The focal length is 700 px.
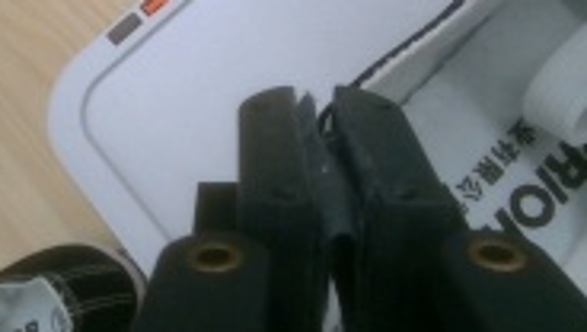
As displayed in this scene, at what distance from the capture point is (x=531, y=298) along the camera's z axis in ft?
0.228

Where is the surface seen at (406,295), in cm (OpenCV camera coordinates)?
(1.3, 1.5, 8.4)

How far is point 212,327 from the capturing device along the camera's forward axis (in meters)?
0.065

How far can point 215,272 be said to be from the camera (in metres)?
0.073

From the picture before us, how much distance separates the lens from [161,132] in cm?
19.1

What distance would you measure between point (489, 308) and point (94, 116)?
0.489 ft

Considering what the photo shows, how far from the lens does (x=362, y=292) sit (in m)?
0.086

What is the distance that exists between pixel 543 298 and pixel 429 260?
1.4 cm

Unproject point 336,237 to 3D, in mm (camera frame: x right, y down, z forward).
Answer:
(5, 9, 89)

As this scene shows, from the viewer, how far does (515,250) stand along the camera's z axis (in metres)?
0.078

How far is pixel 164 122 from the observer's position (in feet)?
0.630

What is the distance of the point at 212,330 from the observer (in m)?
0.065

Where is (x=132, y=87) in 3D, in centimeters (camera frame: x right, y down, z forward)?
(-4.6, -2.2, 19.4)

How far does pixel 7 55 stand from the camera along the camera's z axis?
375 millimetres
